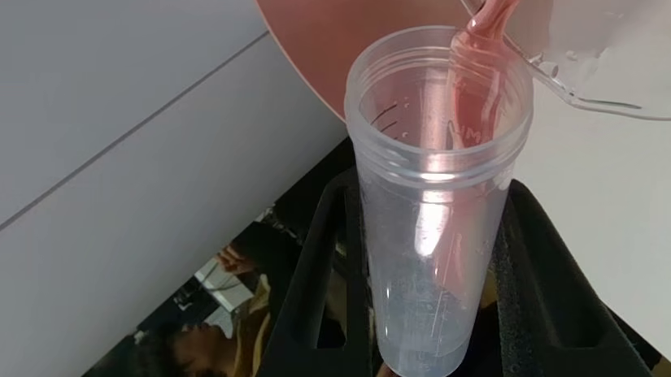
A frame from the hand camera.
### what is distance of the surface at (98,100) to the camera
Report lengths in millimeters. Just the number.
343

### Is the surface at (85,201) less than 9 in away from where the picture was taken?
No.

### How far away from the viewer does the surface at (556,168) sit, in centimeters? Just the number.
30.8

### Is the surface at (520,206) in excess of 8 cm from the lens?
Yes.

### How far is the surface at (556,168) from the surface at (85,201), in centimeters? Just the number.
33.1

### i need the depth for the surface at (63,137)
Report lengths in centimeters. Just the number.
34.2

